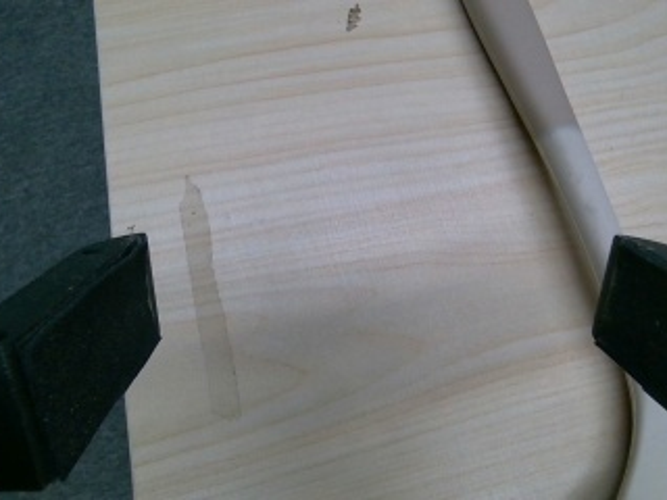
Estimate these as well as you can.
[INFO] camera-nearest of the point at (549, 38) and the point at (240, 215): The point at (240, 215).
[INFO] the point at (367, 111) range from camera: 18.6 cm.
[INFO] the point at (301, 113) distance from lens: 18.6 cm.
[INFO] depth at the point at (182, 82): 19.0 cm.
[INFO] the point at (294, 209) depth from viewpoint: 17.2 cm.
